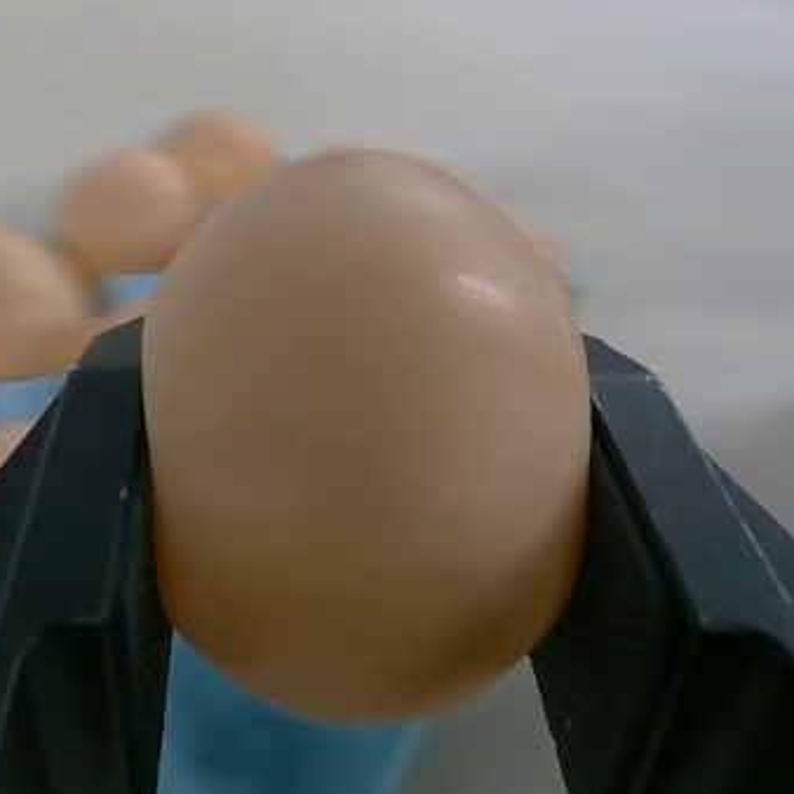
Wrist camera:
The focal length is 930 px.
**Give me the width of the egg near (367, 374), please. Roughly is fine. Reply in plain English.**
I'd say 3 cm.

